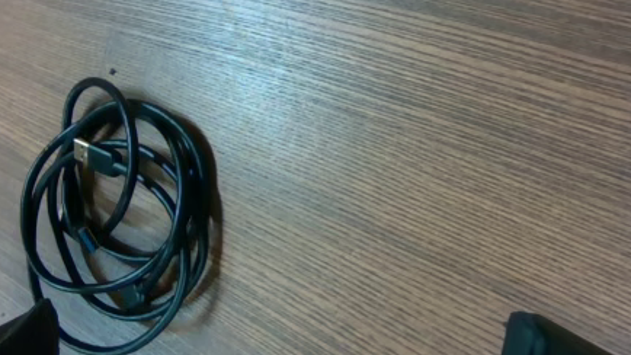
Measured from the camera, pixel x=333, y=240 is 22.5 cm away.
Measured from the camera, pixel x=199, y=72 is 25.5 cm away.
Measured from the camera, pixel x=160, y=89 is 26.5 cm away.
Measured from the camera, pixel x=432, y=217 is 20.9 cm away.
